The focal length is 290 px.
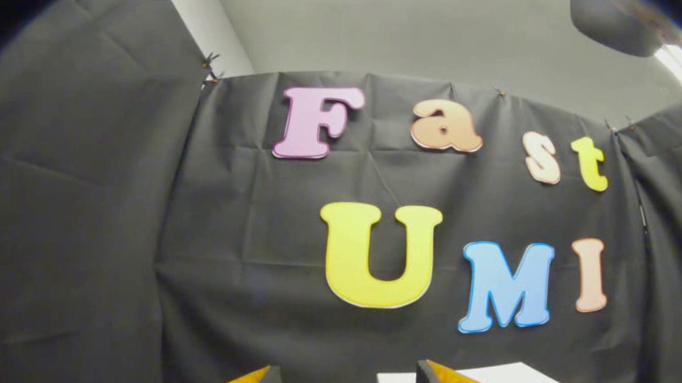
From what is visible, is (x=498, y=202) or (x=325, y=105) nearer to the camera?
(x=498, y=202)

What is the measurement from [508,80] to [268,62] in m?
2.14

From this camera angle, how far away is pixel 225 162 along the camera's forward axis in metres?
0.87

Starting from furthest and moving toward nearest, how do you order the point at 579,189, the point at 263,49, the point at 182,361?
the point at 263,49, the point at 579,189, the point at 182,361

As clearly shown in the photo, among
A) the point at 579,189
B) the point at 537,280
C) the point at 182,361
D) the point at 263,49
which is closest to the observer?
the point at 182,361

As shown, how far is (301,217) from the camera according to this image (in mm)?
801

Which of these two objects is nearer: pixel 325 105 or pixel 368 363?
pixel 368 363

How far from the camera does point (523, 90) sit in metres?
2.07

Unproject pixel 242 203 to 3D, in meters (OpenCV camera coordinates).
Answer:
(-0.294, 0.034, 0.810)

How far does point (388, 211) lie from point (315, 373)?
0.57 meters

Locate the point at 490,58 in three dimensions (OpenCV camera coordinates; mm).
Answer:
(1185, -1318, 1870)

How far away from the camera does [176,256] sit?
718 mm

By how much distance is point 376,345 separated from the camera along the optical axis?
0.66 meters

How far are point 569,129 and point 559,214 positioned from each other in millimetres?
525

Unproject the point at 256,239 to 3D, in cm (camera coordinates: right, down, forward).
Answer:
(-24.0, 14.7, 76.5)

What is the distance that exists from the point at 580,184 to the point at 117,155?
5.156ft

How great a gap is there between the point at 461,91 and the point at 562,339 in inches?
44.49

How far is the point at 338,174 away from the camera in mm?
868

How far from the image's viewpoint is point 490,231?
790 mm

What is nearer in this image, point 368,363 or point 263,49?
point 368,363

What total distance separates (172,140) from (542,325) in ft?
4.63

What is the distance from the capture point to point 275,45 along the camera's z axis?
211.6 centimetres

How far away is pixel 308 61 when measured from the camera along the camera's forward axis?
2311mm
